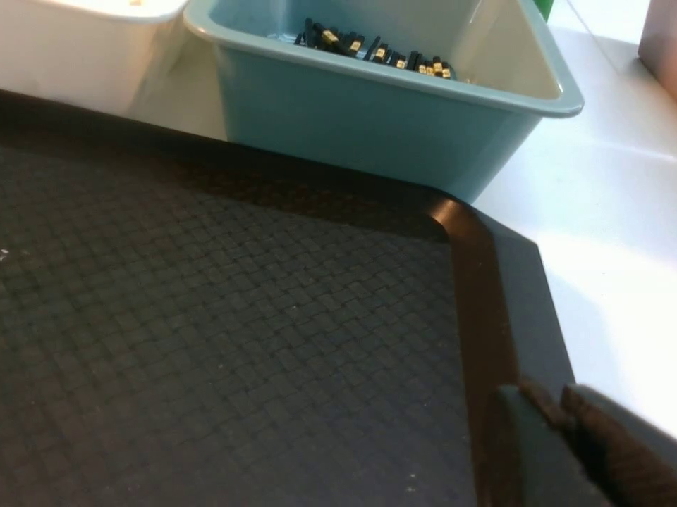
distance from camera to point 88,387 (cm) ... 26
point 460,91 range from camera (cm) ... 35
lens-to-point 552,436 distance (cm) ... 9
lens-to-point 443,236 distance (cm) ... 39
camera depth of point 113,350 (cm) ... 27
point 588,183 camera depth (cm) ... 49
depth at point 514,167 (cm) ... 49
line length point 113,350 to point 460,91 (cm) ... 22
